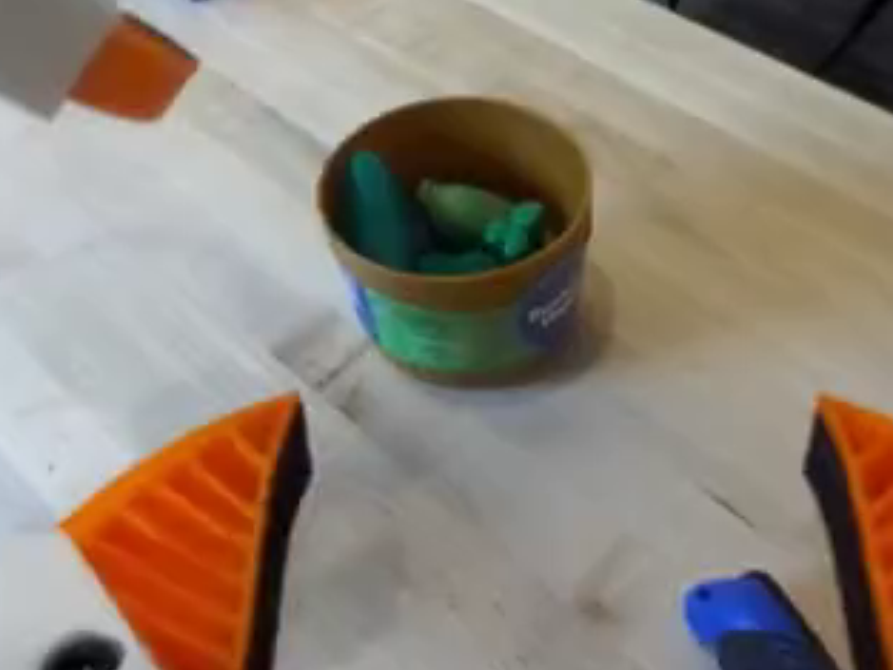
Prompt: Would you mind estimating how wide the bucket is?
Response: about 0.131 m

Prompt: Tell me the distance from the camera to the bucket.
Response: about 0.517 m

